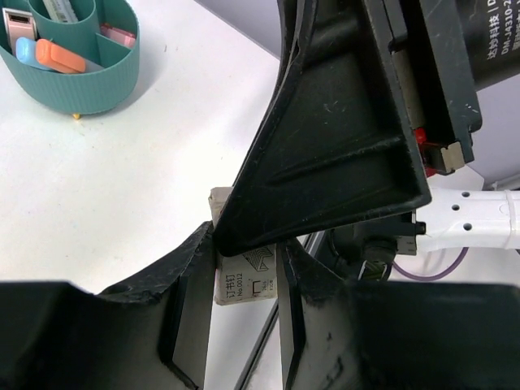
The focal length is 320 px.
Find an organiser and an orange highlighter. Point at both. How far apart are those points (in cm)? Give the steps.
Organiser: at (84, 93), depth ≈ 35.7 cm
Orange highlighter: at (51, 54), depth ≈ 30.0 cm
Offset in the image plane ≈ 1.9 cm
Depth offset = 35.7 - 30.0 = 5.7 cm
Distance = √(offset in the image plane² + depth offset²) = √(1.9² + 5.7²) = 6.0 cm
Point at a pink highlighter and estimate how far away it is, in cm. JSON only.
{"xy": [119, 36], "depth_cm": 36.8}
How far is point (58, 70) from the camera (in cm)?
31.9
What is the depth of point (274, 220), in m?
0.121
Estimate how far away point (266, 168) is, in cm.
11.6
